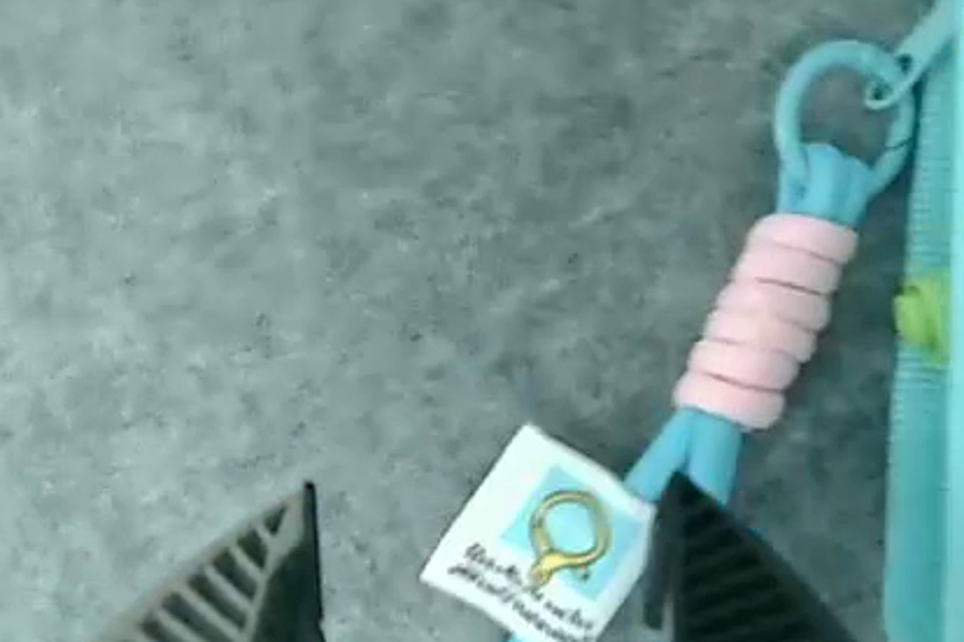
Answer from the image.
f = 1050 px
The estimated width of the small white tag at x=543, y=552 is 2.8 centimeters.
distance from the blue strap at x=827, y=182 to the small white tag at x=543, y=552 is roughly 6.9 centimeters
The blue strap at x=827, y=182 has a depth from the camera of 15.2 centimeters.
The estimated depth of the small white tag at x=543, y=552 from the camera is 16.5 centimeters.
